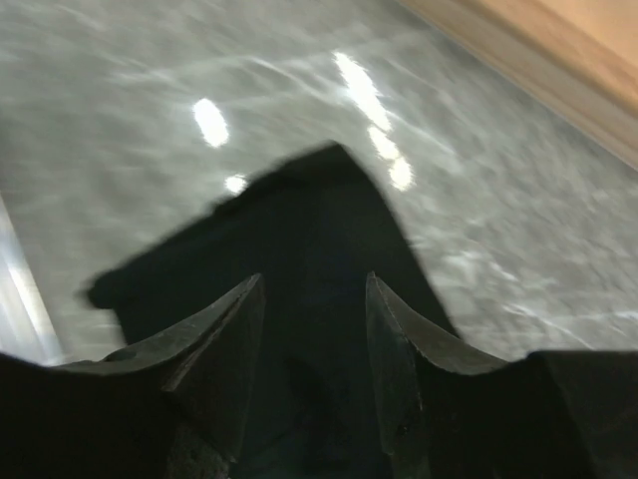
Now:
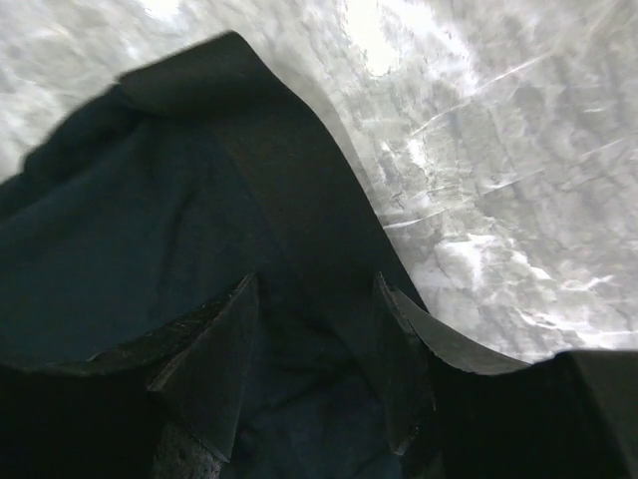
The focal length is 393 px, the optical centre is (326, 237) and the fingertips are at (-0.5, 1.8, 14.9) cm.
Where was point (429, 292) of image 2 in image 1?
[439, 289]
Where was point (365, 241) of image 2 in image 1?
[397, 256]
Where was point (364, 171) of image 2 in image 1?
[397, 213]
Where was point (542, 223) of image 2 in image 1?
[506, 244]
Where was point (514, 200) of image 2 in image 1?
[487, 230]
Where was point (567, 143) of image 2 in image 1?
[513, 198]
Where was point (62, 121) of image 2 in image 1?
[248, 186]
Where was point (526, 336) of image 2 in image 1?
[506, 320]
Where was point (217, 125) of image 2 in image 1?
[328, 189]
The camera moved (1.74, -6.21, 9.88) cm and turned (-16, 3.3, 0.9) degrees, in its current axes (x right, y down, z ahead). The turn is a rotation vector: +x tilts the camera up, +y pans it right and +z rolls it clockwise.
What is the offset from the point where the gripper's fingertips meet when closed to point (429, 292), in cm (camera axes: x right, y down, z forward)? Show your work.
In image 1: (439, 289)
Lens distortion: small
Corrected for the turn = (439, 289) rotated by (16, -3.3, -0.9) degrees = (415, 177)
Disparity in y = 177 - 292 = -115 px
Pixels from centre = 177 - 237 = -60 px
Depth = (focal length * move down - pixels from centre * move ahead) / disparity = (393 * (-6.21) - (-60) * 9.88) / (-115) = (-2440.53 - (-592.8)) / (-115) = -1847.73 / (-115) = 16.1 cm
Right of the camera = (x - centre x) * depth / focal length = (429 - 326) * 16.1 / 393 = 4.2 cm
Down from the camera = (y - centre y) * depth / focal length = (292 - 237) * 16.1 / 393 = 2.3 cm
Offset = (right, down, depth) - fingertips = (4.2, 2.3, 16.1) - (-0.5, 1.8, 14.9) = (4.7, 0.5, 1.2) cm
Between the fingers? maybe
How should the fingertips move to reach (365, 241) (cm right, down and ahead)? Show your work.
In image 1: (397, 256)
Lens distortion: small
Corrected for the turn = (397, 256) rotated by (16, -3.3, -0.9) degrees = (375, 144)
Disparity in y = 144 - 241 = -97 px
Pixels from centre = 144 - 237 = -93 px
Depth = (focal length * move down - pixels from centre * move ahead) / disparity = (393 * (-6.21) - (-93) * 9.88) / (-97) = (-2440.53 - (-918.84)) / (-97) = -1521.69 / (-97) = 15.7 cm
Right of the camera = (x - centre x) * depth / focal length = (365 - 326) * 15.7 / 393 = 1.6 cm
Down from the camera = (y - centre y) * depth / focal length = (241 - 237) * 15.7 / 393 = 0.2 cm
Offset = (right, down, depth) - fingertips = (1.6, 0.2, 15.7) - (-0.5, 1.8, 14.9) = (2.1, -1.6, 0.8) cm
Between the fingers? no
